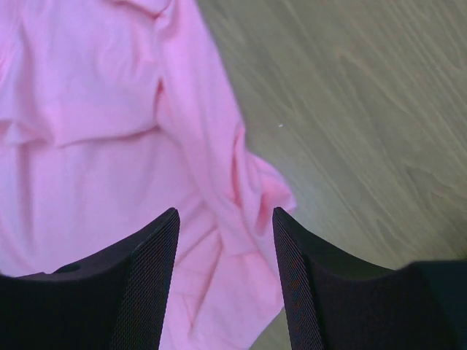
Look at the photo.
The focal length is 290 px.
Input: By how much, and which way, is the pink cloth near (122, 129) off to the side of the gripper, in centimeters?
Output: I'd say 10.2 centimeters to the left.
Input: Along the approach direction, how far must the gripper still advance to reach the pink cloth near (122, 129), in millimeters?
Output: Something like 130 millimeters.
